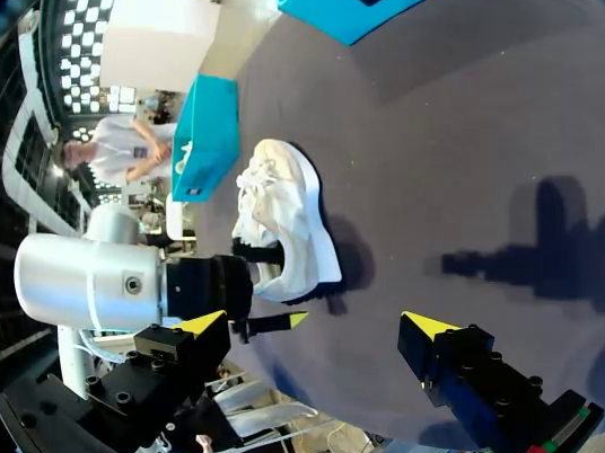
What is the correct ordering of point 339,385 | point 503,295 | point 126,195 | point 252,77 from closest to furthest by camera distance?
point 503,295, point 339,385, point 252,77, point 126,195

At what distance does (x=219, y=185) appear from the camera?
0.743 m

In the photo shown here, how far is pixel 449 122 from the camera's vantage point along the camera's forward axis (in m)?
0.206

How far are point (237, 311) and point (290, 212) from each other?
152 mm

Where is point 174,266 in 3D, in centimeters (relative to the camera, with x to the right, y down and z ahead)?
(-13.6, 4.2, 22.3)

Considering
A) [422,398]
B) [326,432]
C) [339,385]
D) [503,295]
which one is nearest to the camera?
[503,295]

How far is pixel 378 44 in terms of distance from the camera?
26.1cm

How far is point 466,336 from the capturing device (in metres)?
0.062

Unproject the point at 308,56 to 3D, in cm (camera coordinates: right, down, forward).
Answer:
(0.8, -33.5, 38.1)

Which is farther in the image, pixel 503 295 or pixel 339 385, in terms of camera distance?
pixel 339 385

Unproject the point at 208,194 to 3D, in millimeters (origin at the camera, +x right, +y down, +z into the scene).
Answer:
(-345, -118, 816)

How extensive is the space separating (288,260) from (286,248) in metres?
0.016

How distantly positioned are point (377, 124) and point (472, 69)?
14.9 cm

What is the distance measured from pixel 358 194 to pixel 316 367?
1.087 ft

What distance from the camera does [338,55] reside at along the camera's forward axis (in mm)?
324

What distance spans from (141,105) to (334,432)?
849.3 cm

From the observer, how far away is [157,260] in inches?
8.18

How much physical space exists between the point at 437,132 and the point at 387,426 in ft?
1.434

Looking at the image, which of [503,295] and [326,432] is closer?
[503,295]

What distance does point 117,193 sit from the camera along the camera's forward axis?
6.237 metres

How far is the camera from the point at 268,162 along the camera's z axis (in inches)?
14.68

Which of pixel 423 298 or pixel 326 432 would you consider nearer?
pixel 423 298

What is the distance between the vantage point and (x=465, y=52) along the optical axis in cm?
16.9
